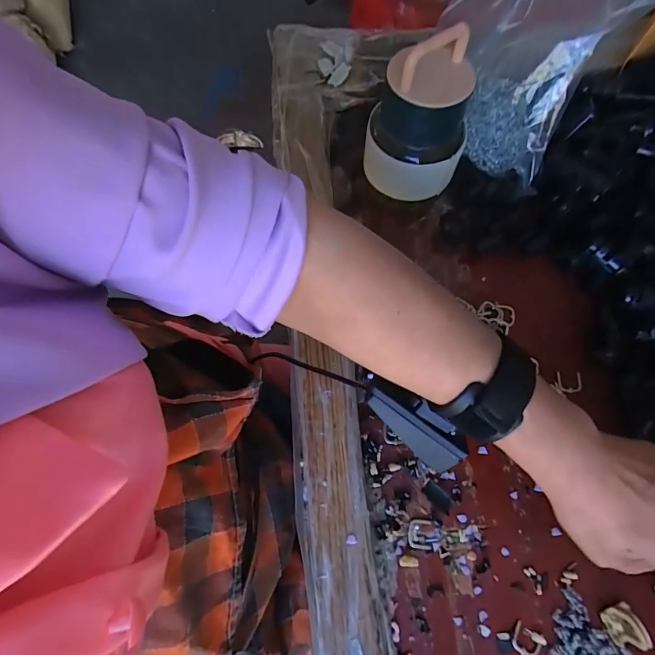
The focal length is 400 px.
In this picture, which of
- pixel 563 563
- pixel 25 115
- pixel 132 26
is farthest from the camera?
pixel 563 563

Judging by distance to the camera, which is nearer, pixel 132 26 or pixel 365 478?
pixel 132 26

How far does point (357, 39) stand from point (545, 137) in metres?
0.219

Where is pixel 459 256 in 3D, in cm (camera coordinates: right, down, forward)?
(11.8, -6.3, 35.6)

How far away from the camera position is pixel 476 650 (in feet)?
0.873

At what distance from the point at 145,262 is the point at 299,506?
8.36 inches

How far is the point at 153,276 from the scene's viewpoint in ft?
0.477

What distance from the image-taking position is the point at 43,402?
0.123 meters

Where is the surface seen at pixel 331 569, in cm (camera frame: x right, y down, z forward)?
(0.3, 16.0, 26.3)

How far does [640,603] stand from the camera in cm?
27.6

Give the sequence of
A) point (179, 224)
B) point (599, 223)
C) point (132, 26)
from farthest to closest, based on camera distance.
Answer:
point (599, 223) > point (132, 26) > point (179, 224)

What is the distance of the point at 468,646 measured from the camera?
267mm

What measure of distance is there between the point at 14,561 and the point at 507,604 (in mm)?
296

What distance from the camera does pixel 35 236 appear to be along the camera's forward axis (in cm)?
12.6

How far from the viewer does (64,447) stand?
4.88 inches

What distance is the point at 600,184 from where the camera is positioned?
0.318 meters

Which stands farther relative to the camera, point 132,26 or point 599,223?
point 599,223

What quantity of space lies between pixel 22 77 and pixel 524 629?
384mm

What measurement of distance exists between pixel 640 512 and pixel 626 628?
0.402ft

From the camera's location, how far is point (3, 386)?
0.372 ft

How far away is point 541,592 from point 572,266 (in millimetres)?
252

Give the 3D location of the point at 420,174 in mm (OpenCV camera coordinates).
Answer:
(74, -122, 317)
